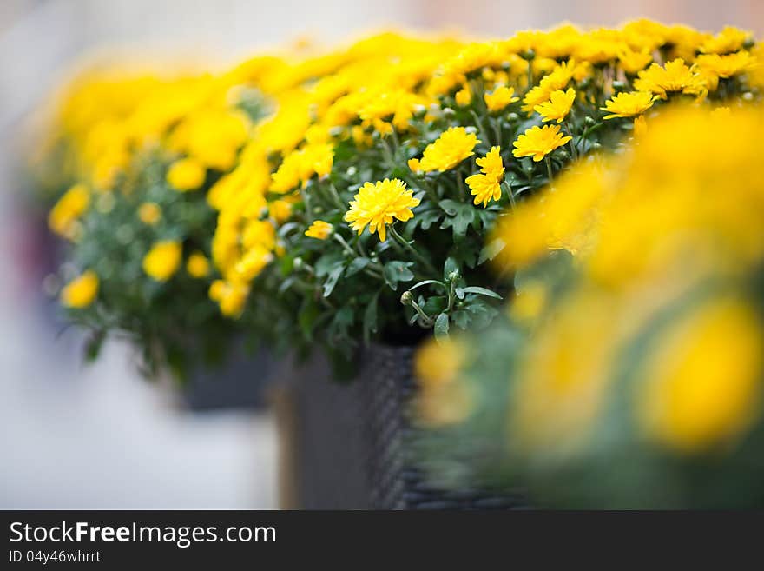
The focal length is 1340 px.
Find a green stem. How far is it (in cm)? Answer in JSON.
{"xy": [411, 249], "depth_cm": 84.4}
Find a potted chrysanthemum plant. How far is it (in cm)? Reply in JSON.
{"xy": [148, 212], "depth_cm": 117.7}
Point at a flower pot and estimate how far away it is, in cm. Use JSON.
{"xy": [365, 441], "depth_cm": 98.5}
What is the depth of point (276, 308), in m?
0.988
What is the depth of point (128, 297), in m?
1.164
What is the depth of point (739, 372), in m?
0.531
